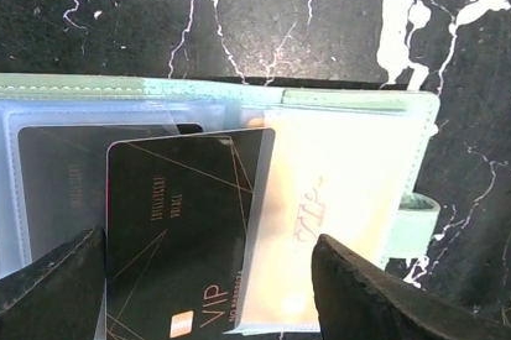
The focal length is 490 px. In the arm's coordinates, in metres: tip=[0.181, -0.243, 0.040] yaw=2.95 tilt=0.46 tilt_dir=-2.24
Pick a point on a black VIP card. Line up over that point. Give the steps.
Black VIP card: at (181, 191)
Where the gripper would land: (202, 232)
Error right in the image ≈ -0.006 m
Error up in the image ≈ 0.016 m
Image right, in the arm's axes = (cos(yaw), sin(yaw)) = (cos(2.95), sin(2.95)) = (-0.982, 0.190)
Image up, in the arm's axes = (-sin(yaw), cos(yaw)) = (-0.190, -0.982)
Move = error right × image right + error up × image up = -0.006 × (-0.982, 0.190) + 0.016 × (-0.190, -0.982) = (0.003, -0.017) m
New position = tip + move = (0.181, -0.243) + (0.003, -0.017) = (0.184, -0.260) m
Length of the move = √(0.003² + (-0.017)²) = 0.017 m
Lined up to begin with (within 0.02 m)? 0.017 < 0.02, so yes
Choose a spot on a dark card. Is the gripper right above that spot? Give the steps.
Dark card: at (63, 157)
Where the gripper would land: (202, 232)
Error right in the image ≈ -0.039 m
Error up in the image ≈ 0.028 m
Image right, in the arm's axes = (cos(yaw), sin(yaw)) = (cos(2.95), sin(2.95)) = (-0.982, 0.190)
Image up, in the arm's axes = (-sin(yaw), cos(yaw)) = (-0.190, -0.982)
Move = error right × image right + error up × image up = -0.039 × (-0.982, 0.190) + 0.028 × (-0.190, -0.982) = (0.033, -0.035) m
New position = tip + move = (0.181, -0.243) + (0.033, -0.035) = (0.214, -0.278) m
Length of the move = √(0.033² + (-0.035)²) = 0.048 m
Lined up (within 0.02 m)? 0.048 ≥ 0.02, so no
